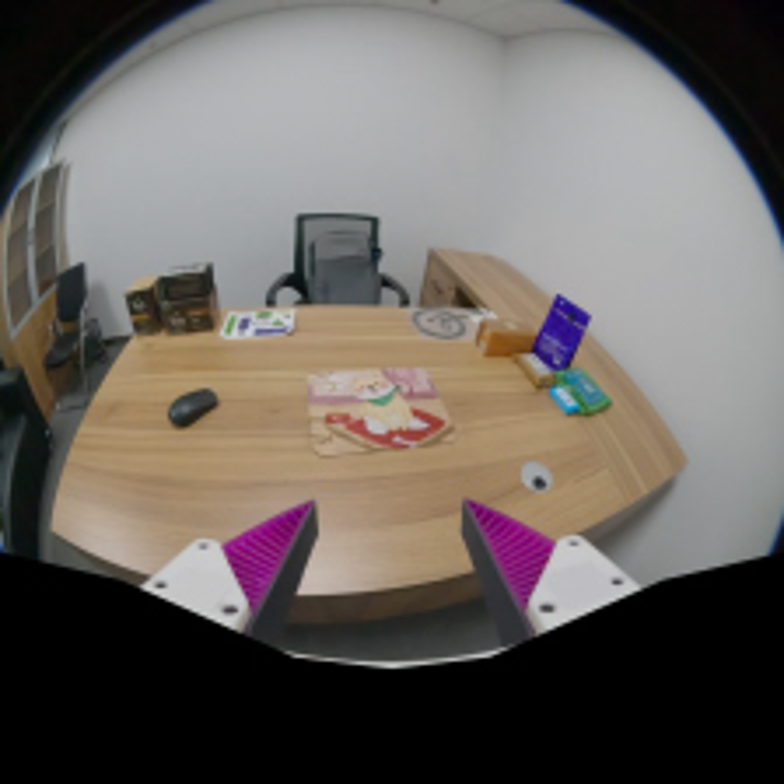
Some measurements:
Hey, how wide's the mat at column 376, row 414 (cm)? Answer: About 25.5 centimetres, judging by the image.
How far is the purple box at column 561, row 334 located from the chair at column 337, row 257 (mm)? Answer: 1013 millimetres or so.
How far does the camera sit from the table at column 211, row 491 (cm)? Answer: That's 38.5 centimetres.
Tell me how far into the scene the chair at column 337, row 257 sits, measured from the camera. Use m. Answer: Maybe 1.293 metres.
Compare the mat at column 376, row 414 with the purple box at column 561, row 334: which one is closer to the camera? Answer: Pretty sure it's the mat.
